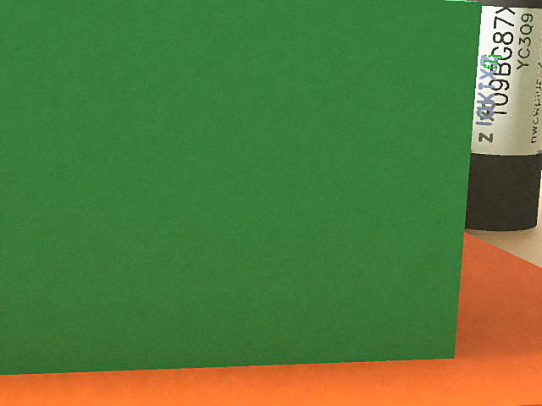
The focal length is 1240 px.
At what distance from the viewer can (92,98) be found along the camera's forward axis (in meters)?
0.371

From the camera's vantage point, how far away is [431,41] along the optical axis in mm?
396

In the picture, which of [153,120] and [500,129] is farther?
[500,129]

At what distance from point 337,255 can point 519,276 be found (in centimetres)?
16.8

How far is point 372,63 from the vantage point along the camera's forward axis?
1.288ft

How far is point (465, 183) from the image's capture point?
1.341 ft

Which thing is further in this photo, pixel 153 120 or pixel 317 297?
pixel 317 297

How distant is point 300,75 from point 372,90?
0.080 ft

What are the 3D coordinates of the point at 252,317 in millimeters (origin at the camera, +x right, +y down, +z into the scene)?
(-6, 37, 398)

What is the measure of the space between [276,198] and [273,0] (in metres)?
0.062

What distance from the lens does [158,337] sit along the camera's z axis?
1.283 feet

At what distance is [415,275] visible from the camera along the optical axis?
1.347 feet

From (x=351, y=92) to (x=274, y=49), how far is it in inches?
1.14

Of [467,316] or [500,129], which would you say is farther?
[500,129]

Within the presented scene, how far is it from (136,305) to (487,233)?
0.299 m

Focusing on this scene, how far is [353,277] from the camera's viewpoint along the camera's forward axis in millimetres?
405

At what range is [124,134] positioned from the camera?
376 mm

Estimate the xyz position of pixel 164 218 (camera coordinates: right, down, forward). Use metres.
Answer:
(-0.033, 0.005, 0.384)

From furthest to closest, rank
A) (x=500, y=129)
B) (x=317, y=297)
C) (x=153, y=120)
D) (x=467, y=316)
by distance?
1. (x=500, y=129)
2. (x=467, y=316)
3. (x=317, y=297)
4. (x=153, y=120)

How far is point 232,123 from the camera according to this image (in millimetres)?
384

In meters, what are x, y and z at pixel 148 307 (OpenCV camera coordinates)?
(-0.038, 0.033, 0.388)

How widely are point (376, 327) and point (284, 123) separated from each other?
7.6 centimetres

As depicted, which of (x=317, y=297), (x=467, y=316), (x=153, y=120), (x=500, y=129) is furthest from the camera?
(x=500, y=129)
